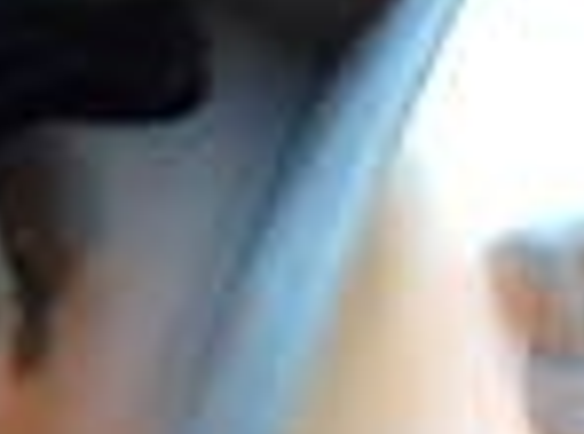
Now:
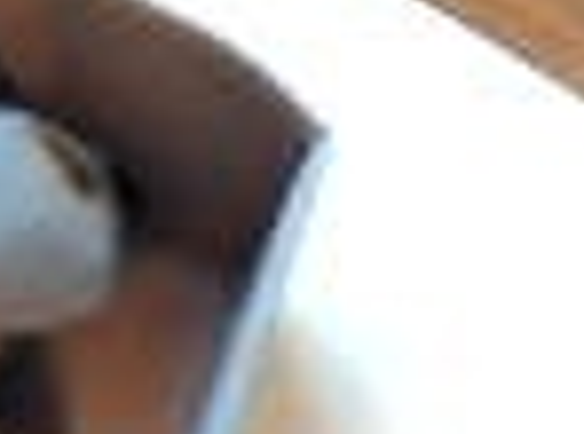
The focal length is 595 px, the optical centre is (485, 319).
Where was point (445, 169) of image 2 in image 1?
out of view
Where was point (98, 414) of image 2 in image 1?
[149, 190]
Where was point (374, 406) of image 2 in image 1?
[458, 220]
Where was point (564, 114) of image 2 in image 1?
out of view
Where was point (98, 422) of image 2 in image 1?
[148, 199]
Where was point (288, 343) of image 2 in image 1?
[372, 136]
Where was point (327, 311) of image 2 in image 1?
[418, 108]
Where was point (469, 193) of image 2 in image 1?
[579, 11]
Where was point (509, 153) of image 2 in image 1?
out of view
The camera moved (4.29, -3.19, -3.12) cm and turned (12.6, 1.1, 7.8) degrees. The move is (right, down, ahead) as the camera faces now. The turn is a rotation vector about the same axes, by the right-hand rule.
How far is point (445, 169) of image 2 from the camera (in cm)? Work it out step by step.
Match in image 1: out of view, so can't triangulate
Estimated depth ≈ 41.7 cm
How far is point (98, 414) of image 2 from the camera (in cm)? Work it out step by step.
Match in image 1: (149, 190)
Lens distortion: too large to triangulate
Estimated depth ≈ 26.4 cm
